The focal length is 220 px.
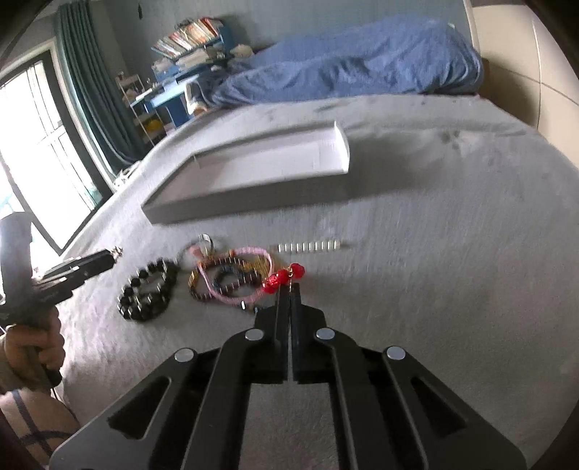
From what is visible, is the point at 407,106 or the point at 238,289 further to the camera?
the point at 407,106

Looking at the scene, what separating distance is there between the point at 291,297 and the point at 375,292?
0.239 feet

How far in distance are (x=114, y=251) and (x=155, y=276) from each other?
0.202ft

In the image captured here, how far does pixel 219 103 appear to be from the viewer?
2.975 ft

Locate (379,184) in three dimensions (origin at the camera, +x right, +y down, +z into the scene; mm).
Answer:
(106, -60, 235)

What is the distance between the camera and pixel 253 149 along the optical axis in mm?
386

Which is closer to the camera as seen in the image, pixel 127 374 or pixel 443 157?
pixel 127 374

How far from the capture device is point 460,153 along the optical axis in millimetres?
247

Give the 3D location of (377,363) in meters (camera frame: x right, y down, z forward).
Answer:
(0.033, 0.046, 0.067)

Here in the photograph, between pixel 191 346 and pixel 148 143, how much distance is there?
234.4 cm

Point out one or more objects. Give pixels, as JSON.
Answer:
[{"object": "short pearl strand", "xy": [309, 247]}, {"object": "red bead earring", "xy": [282, 277]}, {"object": "black bead bracelet", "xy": [147, 295]}]

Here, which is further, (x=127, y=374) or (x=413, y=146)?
(x=413, y=146)

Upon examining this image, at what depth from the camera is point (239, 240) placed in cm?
22.9

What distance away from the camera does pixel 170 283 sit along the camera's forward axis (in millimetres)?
201

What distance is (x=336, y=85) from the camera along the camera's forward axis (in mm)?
728

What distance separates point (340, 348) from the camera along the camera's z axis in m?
0.069

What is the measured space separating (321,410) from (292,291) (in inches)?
2.95

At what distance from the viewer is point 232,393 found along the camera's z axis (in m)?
0.050
